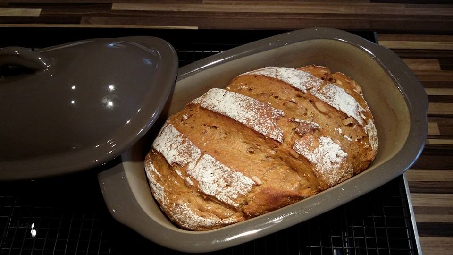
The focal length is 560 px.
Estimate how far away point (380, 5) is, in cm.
80.7
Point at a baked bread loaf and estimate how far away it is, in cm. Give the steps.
Location: (260, 145)
Edge pixels: (150, 186), (367, 107)
Apparent size = sqrt((367 - 150)^2 + (186 - 107)^2) = 231 px
Actual size ≈ 25.0 cm
Depth = focal length * actual size / apparent size = 560 * 25.0 / 231 = 60.6 cm
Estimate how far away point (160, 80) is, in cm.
59.6
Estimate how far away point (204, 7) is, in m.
0.809
